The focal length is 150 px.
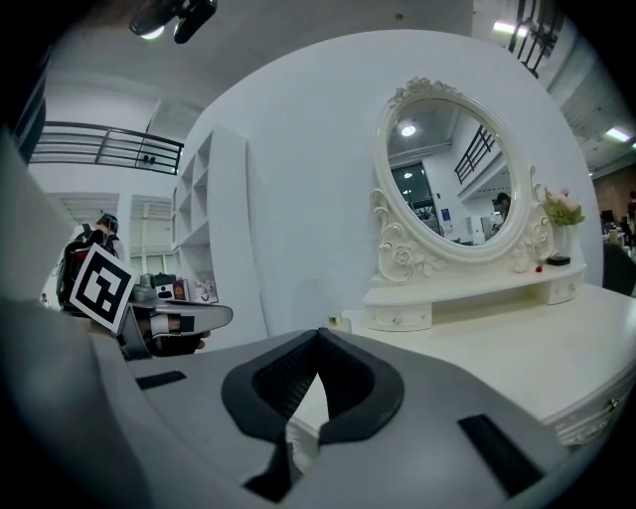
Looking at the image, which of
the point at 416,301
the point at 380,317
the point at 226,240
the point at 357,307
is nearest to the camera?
the point at 416,301

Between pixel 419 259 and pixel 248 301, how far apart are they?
31.68 inches

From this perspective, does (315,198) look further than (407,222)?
Yes

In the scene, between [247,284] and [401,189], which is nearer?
[401,189]

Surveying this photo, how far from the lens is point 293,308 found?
2.342 ft

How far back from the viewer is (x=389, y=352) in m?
0.070

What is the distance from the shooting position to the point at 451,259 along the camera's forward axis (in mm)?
358

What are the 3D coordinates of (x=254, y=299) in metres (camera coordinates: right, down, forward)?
(-0.359, 0.251, 0.791)

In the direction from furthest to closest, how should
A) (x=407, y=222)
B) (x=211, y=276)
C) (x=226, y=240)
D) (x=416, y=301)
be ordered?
(x=211, y=276) > (x=226, y=240) > (x=407, y=222) > (x=416, y=301)

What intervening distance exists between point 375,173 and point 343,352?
58.8 centimetres

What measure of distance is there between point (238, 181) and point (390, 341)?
3.393ft

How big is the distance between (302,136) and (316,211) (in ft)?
1.340

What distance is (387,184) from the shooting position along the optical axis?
428 millimetres

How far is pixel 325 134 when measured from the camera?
57.6 cm

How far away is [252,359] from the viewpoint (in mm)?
64

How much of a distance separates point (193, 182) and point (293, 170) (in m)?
0.722

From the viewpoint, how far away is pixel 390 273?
45.5cm

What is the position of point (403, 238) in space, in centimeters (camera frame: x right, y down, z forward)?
(26.5, -5.3, 42.9)

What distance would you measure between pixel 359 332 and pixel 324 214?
17.92 inches

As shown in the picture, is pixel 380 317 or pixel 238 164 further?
pixel 238 164

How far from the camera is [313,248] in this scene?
2.112 feet

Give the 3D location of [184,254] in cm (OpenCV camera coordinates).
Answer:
(-107.7, -0.9, 96.9)

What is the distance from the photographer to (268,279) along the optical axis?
2.568 ft
